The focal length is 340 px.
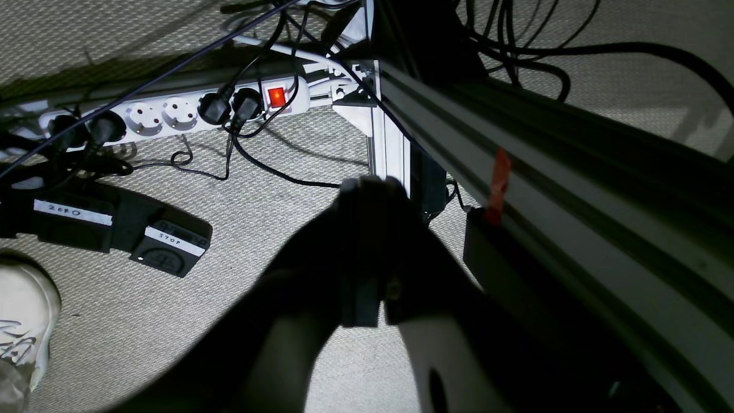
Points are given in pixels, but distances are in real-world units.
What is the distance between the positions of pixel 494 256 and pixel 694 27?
798mm

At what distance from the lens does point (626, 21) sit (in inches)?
24.49

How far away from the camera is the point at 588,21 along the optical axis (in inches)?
23.92

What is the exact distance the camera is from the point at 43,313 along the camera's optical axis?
0.597 metres

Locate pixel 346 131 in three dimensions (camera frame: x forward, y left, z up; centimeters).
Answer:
(57.4, 3.5, 12.5)

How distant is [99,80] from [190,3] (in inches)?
6.78

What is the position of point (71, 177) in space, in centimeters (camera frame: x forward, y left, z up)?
(51.4, 45.2, 4.4)

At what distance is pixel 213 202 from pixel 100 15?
29.7cm

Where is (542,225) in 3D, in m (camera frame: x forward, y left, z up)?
(0.201, -0.104, -0.011)

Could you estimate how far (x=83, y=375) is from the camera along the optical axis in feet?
2.448

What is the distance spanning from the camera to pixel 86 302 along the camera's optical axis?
0.651 meters

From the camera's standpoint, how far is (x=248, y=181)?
585 millimetres

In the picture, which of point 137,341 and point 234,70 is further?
point 137,341

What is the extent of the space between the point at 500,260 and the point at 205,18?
48.5cm

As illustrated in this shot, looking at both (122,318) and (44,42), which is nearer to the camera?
(44,42)

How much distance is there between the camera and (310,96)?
0.494m

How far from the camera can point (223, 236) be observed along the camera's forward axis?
63.2 cm

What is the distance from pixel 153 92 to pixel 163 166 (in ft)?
0.436

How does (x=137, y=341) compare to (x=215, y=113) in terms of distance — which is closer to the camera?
(x=215, y=113)

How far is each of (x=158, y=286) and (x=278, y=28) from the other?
531mm

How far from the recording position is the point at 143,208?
56.5cm
